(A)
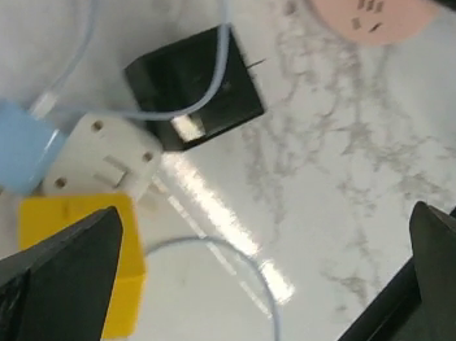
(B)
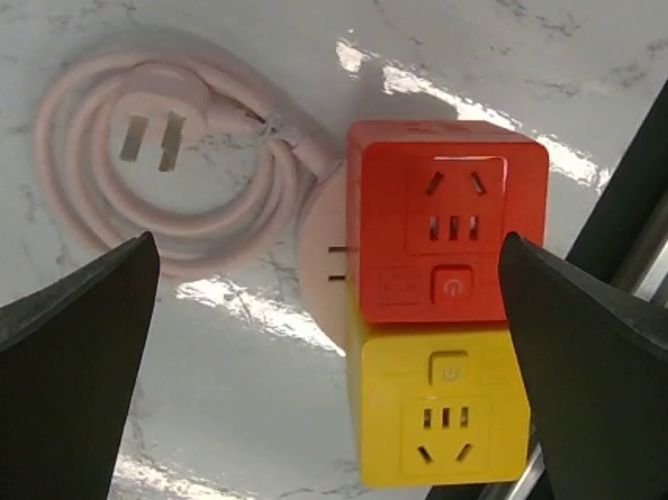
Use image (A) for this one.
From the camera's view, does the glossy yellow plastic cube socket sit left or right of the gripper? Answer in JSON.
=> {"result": "left"}
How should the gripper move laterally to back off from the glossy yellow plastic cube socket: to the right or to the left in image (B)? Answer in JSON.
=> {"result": "left"}
